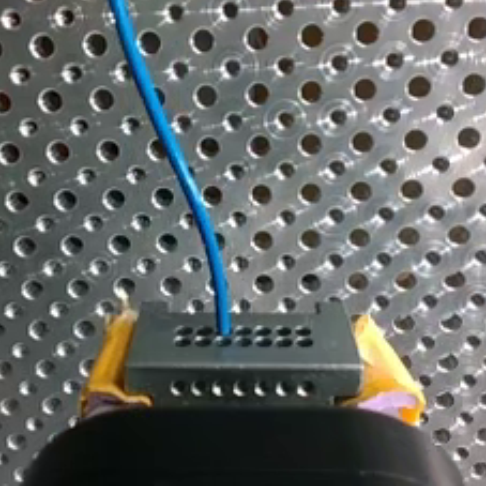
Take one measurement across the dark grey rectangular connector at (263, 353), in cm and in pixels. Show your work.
Actual size ≈ 4.4 cm
Edge pixels: (129, 353), (358, 353)
Apparent size = 358 - 129 = 229 px
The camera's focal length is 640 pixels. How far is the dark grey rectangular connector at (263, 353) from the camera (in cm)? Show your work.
Distance = focal length × actual size / apparent size = 640 × 4.4 / 229 = 12.3 cm
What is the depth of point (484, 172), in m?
0.255
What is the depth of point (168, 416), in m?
0.090
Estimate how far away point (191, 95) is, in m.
0.248
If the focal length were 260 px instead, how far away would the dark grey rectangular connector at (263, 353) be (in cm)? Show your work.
Distance = focal length × actual size / apparent size = 260 × 4.4 / 229 = 5.0 cm
